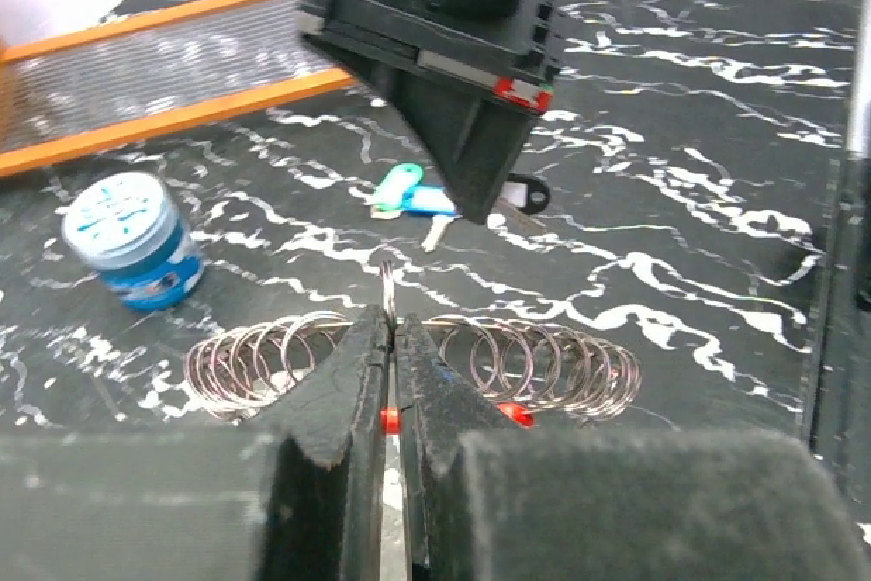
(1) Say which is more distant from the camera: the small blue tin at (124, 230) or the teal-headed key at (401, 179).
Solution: The teal-headed key
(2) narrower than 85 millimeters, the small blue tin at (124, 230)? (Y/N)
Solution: Y
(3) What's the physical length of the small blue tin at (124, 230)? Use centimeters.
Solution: 9.0 centimeters
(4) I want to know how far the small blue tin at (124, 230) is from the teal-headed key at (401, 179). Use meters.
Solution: 0.192 meters
